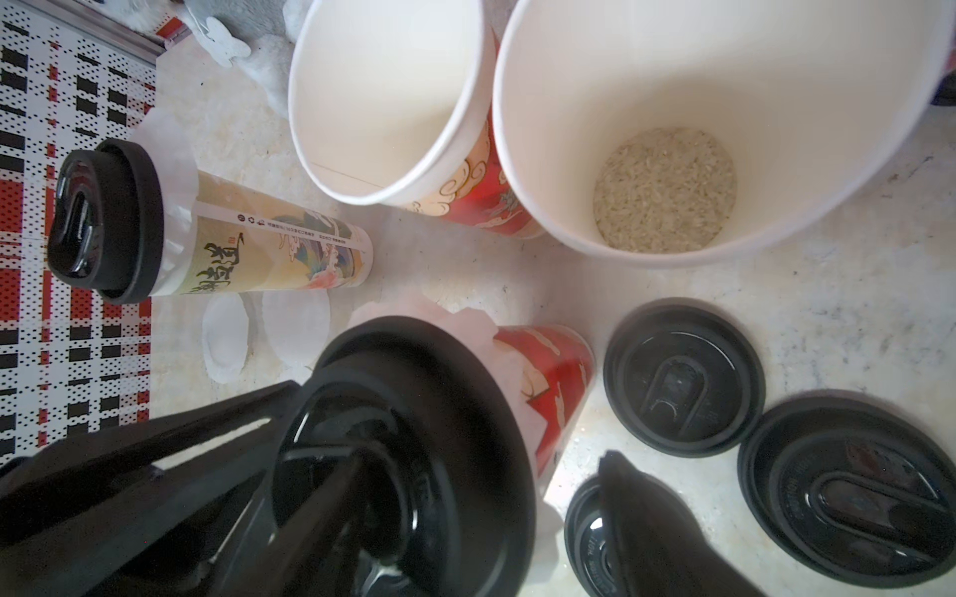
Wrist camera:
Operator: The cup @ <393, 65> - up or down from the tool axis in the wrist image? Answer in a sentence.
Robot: It has to go up to point at the cup @ <393, 65>.
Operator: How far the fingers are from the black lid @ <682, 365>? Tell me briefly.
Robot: Roughly 16.2 cm.
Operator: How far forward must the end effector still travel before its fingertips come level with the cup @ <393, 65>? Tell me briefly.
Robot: About 12.7 cm.
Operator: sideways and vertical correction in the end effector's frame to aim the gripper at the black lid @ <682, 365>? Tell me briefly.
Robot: You'd move 12.0 cm right and 3.9 cm down.
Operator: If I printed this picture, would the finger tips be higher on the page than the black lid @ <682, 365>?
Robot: No.
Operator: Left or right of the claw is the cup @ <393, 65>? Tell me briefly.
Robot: My answer: left.
